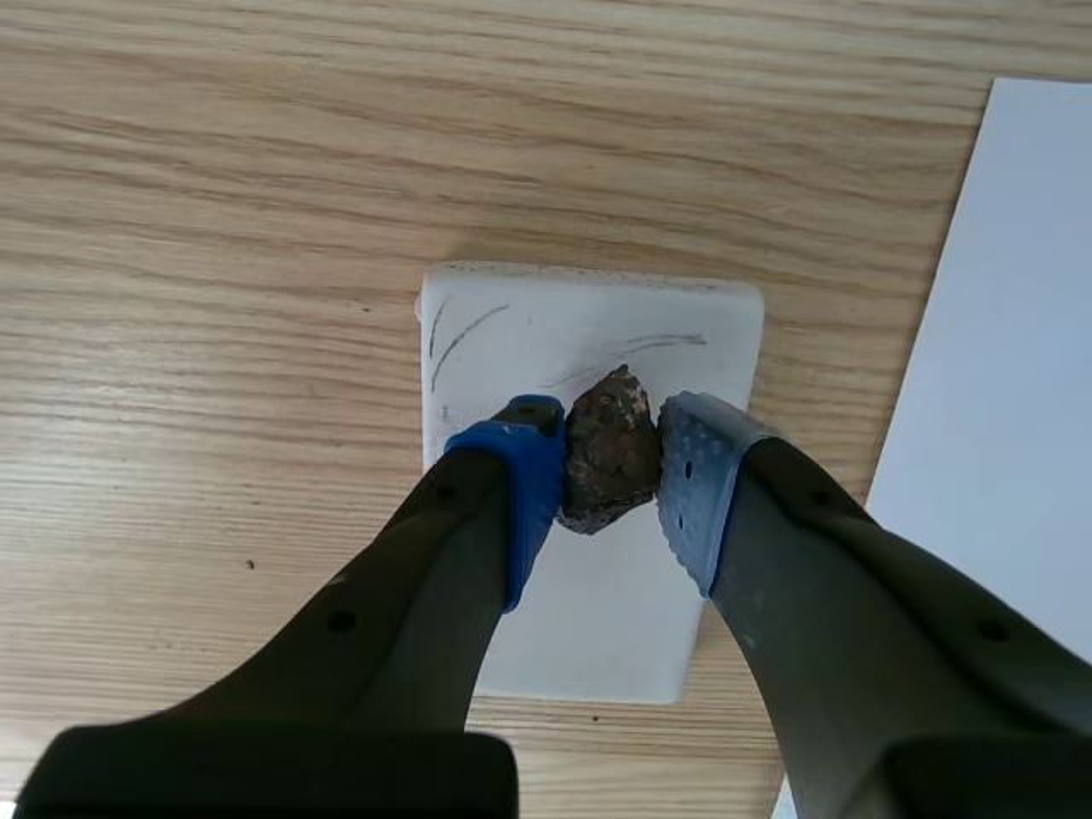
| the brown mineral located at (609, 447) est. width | 1.9 cm |
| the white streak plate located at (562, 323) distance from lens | 11.9 cm |
